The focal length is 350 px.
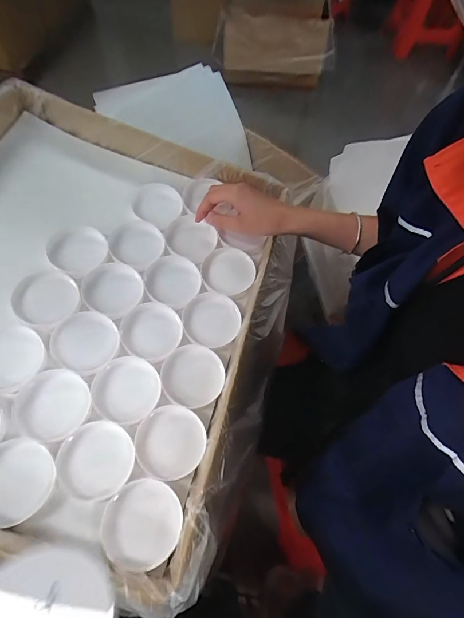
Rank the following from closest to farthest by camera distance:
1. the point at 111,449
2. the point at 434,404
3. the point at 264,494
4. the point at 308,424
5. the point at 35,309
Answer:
the point at 434,404
the point at 111,449
the point at 35,309
the point at 308,424
the point at 264,494

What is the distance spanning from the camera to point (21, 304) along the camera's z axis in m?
0.421

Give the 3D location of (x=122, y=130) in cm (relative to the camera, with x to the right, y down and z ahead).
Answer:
(-17.2, -28.0, 54.3)

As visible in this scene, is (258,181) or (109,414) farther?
(258,181)

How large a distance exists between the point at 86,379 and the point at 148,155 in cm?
36.8

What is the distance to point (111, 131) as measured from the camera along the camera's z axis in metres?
0.547

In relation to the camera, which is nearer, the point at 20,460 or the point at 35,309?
the point at 20,460

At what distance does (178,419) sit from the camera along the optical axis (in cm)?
40.4

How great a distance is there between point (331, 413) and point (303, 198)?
31.61 inches

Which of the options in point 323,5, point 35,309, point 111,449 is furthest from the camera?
point 323,5

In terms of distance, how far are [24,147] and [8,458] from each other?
16.29 inches

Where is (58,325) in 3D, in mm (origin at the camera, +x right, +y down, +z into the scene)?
(-214, 20, 426)

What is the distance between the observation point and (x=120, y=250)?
1.589 ft

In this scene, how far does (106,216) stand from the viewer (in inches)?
21.39

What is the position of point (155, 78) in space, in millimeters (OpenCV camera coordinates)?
(-249, -751, 1129)

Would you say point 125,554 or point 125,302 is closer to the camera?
point 125,554

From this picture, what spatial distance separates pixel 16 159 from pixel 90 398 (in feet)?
1.170

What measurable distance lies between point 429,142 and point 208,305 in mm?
306

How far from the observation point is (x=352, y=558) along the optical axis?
412 mm

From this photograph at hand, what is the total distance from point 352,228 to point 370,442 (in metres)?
0.271

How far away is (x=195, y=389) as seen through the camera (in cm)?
43.2

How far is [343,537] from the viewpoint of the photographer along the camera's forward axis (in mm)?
423

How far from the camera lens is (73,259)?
468 millimetres
